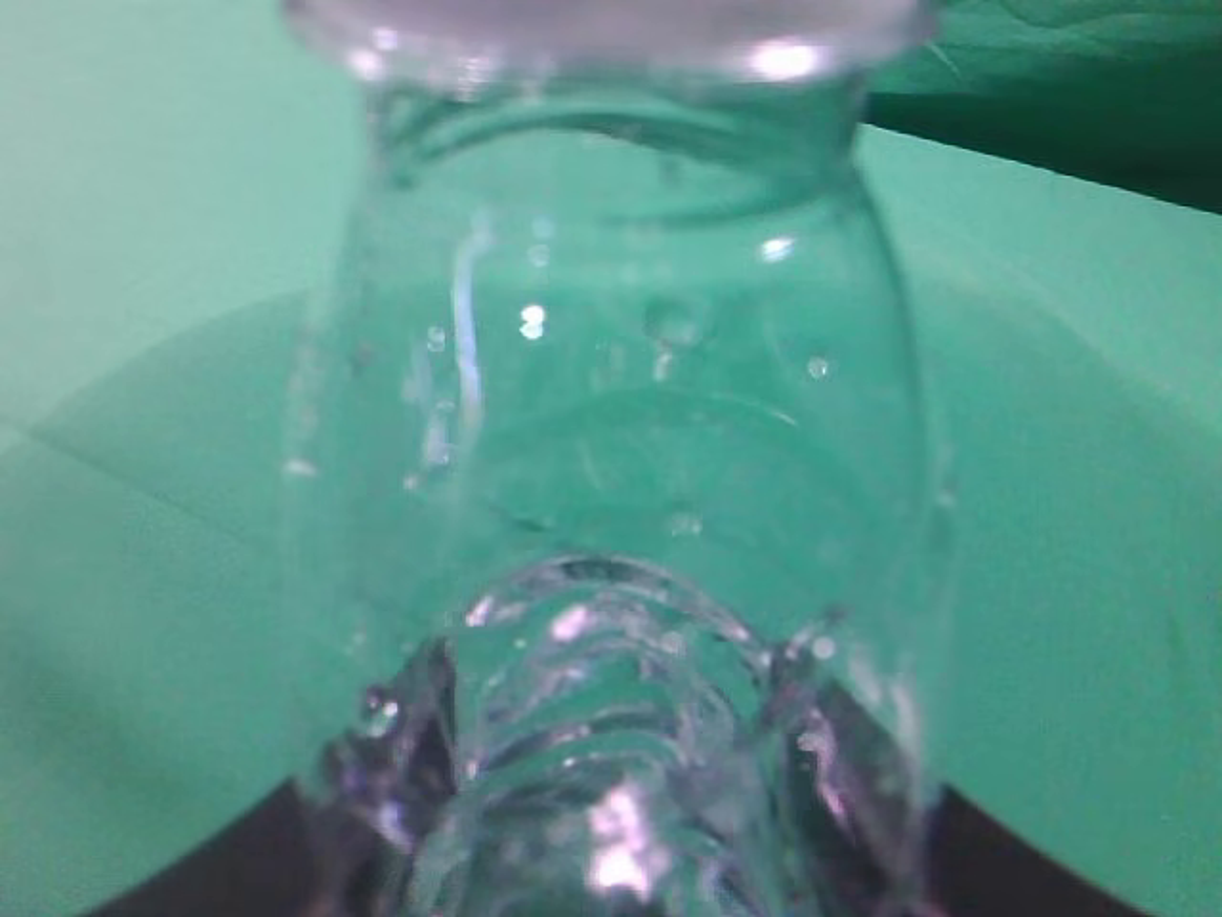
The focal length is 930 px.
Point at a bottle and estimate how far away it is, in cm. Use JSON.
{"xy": [545, 300], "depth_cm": 32.6}
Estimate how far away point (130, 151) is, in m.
0.374
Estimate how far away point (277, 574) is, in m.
0.220
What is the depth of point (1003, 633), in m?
0.219
